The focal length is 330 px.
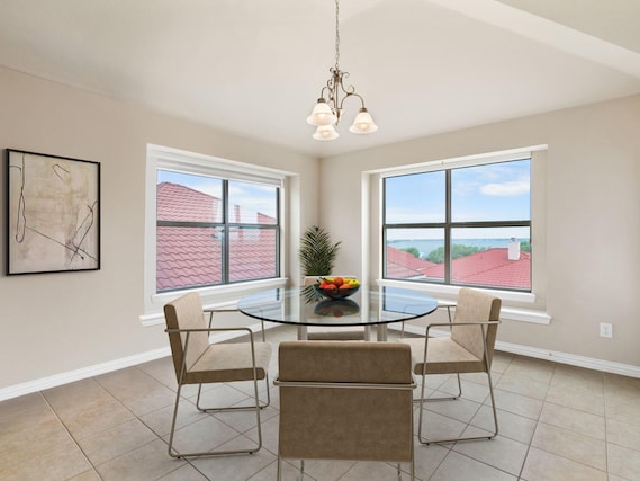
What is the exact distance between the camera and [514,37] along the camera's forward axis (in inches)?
84.4

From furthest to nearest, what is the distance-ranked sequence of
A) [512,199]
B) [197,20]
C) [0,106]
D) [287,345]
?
[512,199], [0,106], [197,20], [287,345]

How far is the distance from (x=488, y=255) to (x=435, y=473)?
8.87ft

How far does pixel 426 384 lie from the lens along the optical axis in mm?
2778

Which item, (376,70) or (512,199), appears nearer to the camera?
(376,70)

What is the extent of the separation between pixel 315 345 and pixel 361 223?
3.48m

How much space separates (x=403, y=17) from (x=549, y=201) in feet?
7.53

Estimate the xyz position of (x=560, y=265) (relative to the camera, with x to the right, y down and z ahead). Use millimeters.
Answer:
(2286, 235, 3147)

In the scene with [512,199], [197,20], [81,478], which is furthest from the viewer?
[512,199]

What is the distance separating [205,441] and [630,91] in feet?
13.5

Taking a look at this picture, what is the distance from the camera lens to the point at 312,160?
16.4 ft

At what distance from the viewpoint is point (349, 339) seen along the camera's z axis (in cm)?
265

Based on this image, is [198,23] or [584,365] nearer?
[198,23]

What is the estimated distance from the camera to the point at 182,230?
3812 mm

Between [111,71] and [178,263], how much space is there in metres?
1.95

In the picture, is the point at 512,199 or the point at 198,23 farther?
the point at 512,199

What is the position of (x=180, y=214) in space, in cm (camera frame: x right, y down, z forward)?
(-158, -29, 378)

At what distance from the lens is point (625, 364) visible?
285 cm

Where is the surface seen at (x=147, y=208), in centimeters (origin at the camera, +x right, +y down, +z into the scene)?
(-173, -32, 337)

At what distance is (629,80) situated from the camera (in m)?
2.55

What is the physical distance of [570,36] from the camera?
2013mm

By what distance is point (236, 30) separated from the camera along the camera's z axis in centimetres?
217

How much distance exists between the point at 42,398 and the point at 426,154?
430 cm
